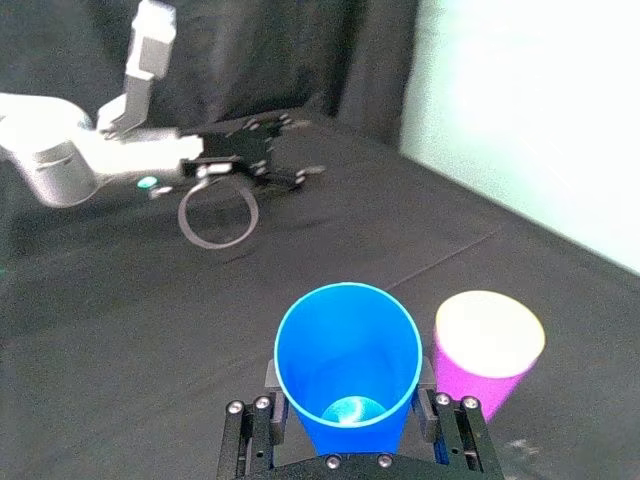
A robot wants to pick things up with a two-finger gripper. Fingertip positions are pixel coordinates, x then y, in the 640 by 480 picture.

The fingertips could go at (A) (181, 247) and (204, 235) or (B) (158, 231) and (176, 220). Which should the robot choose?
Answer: A

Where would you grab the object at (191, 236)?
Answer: [[181, 245], [202, 235]]

